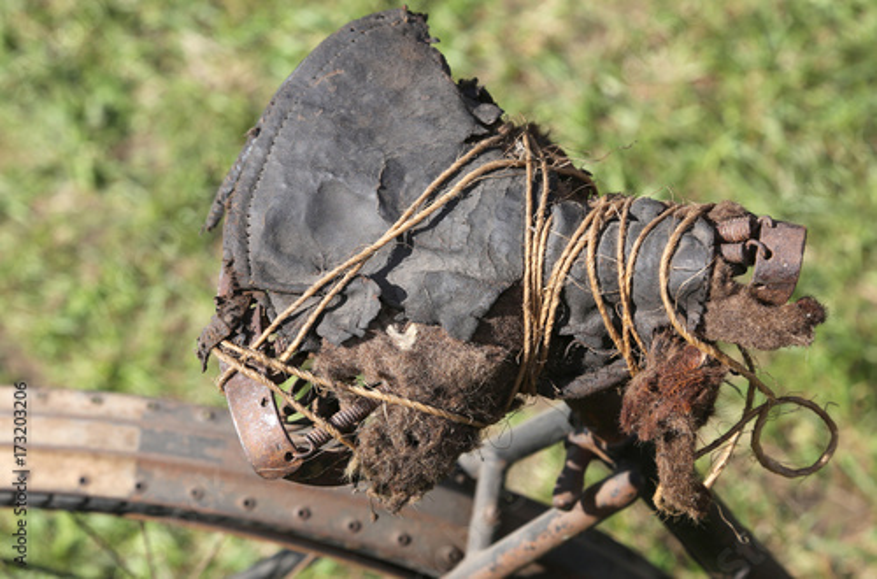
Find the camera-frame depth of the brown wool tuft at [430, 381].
61.7 centimeters.
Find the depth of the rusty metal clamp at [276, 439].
63.7 centimeters.
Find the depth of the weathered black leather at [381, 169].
62.8 centimeters.
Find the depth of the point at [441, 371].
61.7 centimeters.
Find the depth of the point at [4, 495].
81.1 centimeters.
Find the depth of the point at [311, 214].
62.9 centimeters.
